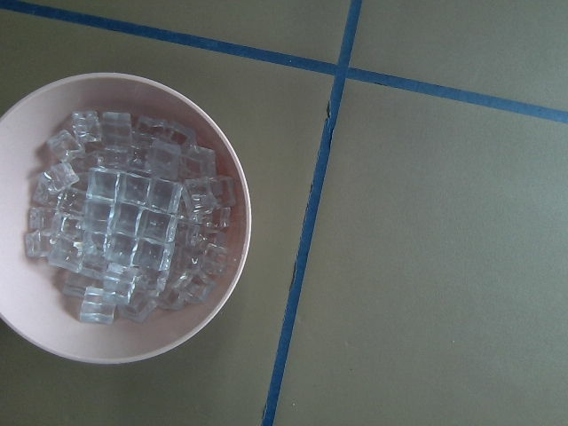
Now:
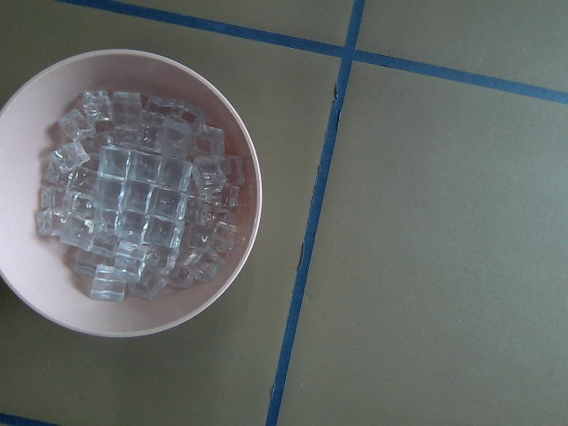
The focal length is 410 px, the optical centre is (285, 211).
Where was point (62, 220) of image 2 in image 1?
[51, 241]
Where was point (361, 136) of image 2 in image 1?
[354, 154]
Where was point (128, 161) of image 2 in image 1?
[117, 183]
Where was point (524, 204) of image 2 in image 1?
[519, 223]
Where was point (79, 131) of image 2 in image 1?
[68, 152]
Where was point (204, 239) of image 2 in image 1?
[194, 261]
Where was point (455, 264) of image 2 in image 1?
[449, 284]
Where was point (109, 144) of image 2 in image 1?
[99, 164]
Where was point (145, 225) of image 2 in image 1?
[135, 247]
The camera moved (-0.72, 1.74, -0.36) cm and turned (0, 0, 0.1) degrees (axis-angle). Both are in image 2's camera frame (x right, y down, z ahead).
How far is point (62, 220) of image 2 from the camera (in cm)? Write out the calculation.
Match in image 1: (51, 241)
Lens distortion: small
Without the rotation = (51, 241) rotated by (0, 0, -0.1) degrees = (51, 241)
Shift in y = 241 - 220 = 21 px
Pixels from centre = 241 - 211 = 30 px
Depth = (focal length * move down - pixels from centre * move ahead) / shift = (410 * 1.74 - 30 * (-0.36)) / 21 = (713.4 - (-10.8)) / 21 = 724.2 / 21 = 34.5 cm
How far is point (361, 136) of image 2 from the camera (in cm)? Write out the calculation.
Match in image 1: (354, 154)
Lens distortion: small
Without the rotation = (354, 154) rotated by (0, 0, -0.1) degrees = (354, 154)
Shift in y = 154 - 136 = 18 px
Pixels from centre = 154 - 211 = -57 px
Depth = (focal length * move down - pixels from centre * move ahead) / shift = (410 * 1.74 - (-57) * (-0.36)) / 18 = (713.4 - 20.52) / 18 = 692.88 / 18 = 38.5 cm
